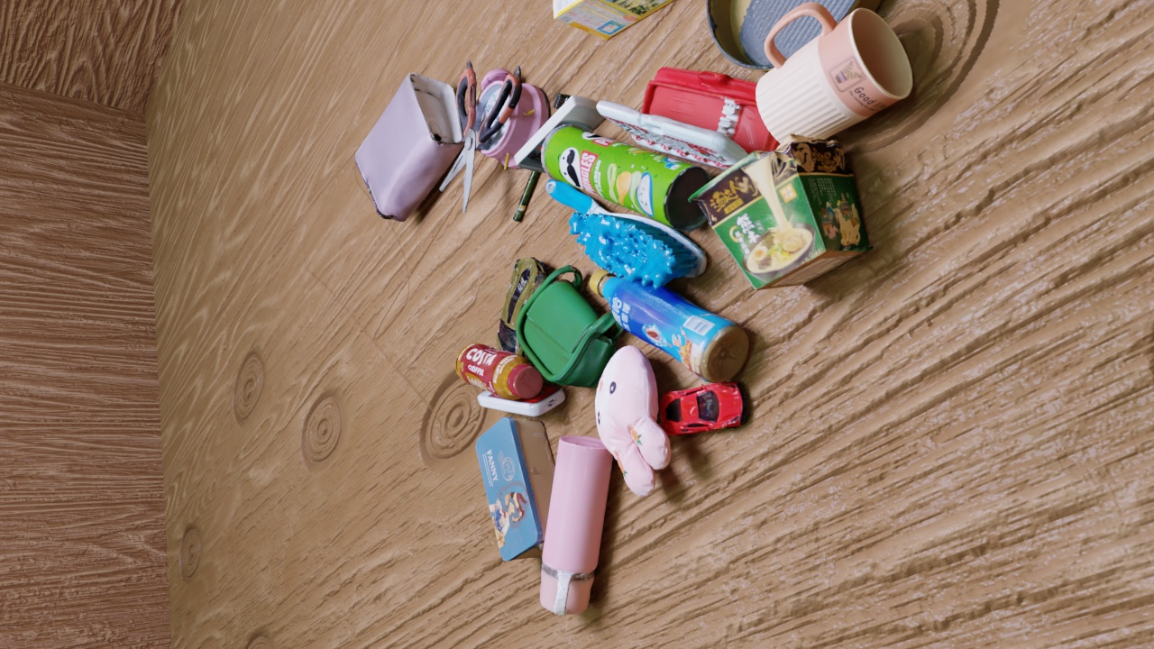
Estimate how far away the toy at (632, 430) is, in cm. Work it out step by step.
Opposite edges: (614, 353), (647, 495)
Physical size across the line of sight: about 15.7 cm
Apparent size = sqrt((647 - 614)^2 + (495 - 353)^2) = 146 px
Focal length: about 830 px
Depth = focal length * physical size / apparent size = 830 * 15.7 / 146 = 89.3 cm
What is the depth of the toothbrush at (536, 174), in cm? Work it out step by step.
Opposite edges: (563, 94), (517, 222)
Physical size across the line of sight: about 18.4 cm
Apparent size = sqrt((563 - 517)^2 + (222 - 94)^2) = 136 px
Depth = focal length * physical size / apparent size = 830 * 18.4 / 136 = 112.3 cm
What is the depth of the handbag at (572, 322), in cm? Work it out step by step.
Opposite edges: (523, 302), (596, 385)
Physical size across the line of sight: about 13.3 cm
Apparent size = sqrt((596 - 523)^2 + (385 - 302)^2) = 111 px
Depth = focal length * physical size / apparent size = 830 * 13.3 / 111 = 99.5 cm
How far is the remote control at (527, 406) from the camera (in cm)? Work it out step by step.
Opposite edges: (479, 404), (565, 397)
Physical size across the line of sight: about 11.3 cm
Apparent size = sqrt((565 - 479)^2 + (404 - 397)^2) = 86 px
Depth = focal length * physical size / apparent size = 830 * 11.3 / 86 = 109.1 cm
